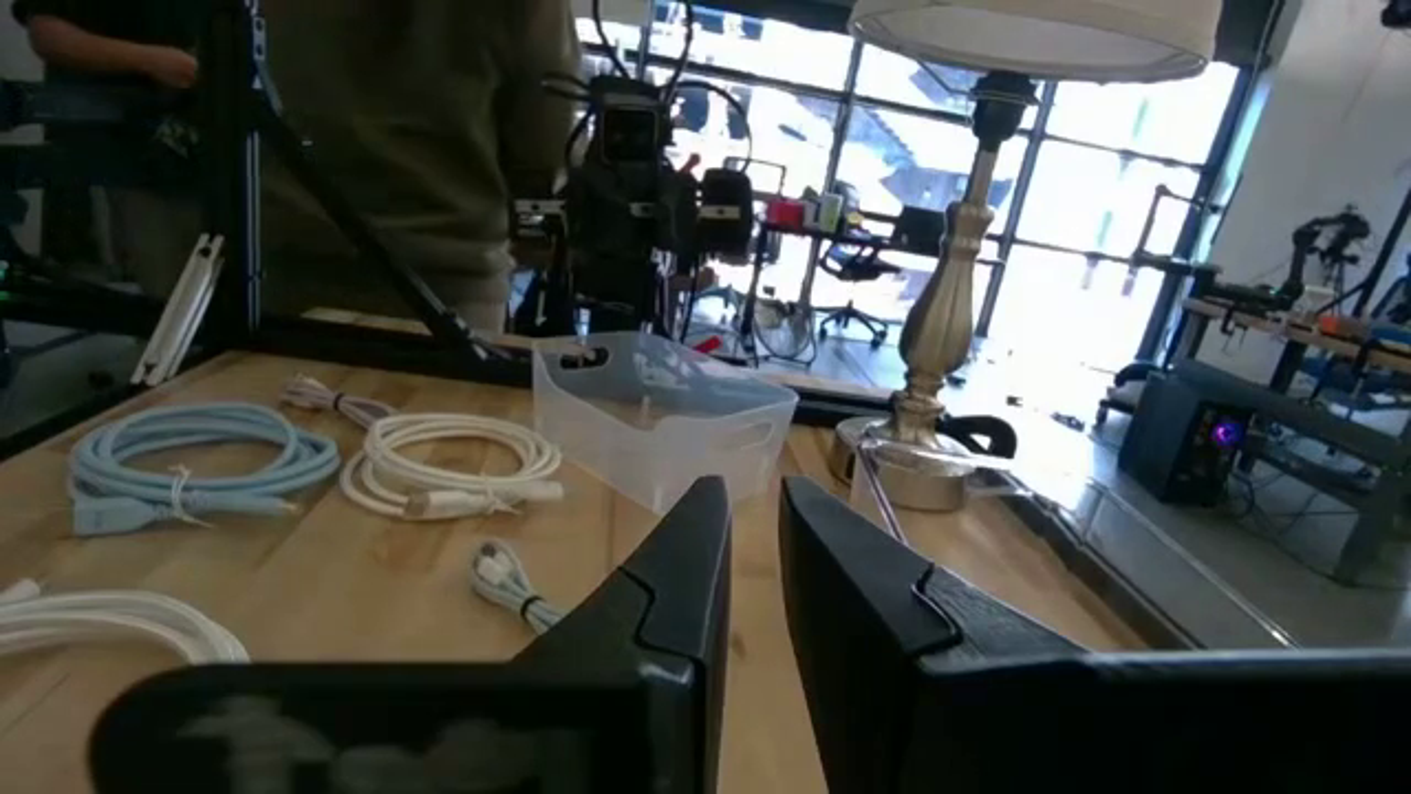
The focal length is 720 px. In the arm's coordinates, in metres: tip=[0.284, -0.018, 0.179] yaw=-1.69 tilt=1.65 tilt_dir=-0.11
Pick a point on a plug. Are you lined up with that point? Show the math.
Plug: pixel (111, 514)
Spot straight below the gripper: below the image
Gap right in the image ≈ -0.312 m
Gap up in the image ≈ 0.248 m
Image right, in the arm's axes = (cos(yaw), sin(yaw)) = (cos(-1.69), sin(-1.69)) = (-0.119, -0.993)
Image up, in the arm's axes = (-sin(yaw), cos(yaw)) = (0.993, -0.119)
Move = gap right · image right + gap up · image up = -0.312 · (-0.119, -0.993) + 0.248 · (0.993, -0.119) = (0.283, 0.280) m
Target = tip + move = (0.284, -0.018) + (0.283, 0.280) = (0.567, 0.262) m
Distance to move = √(0.283² + 0.280²) = 0.398 m
Lined up (within 0.02 m)? 0.398 ≥ 0.02, so no
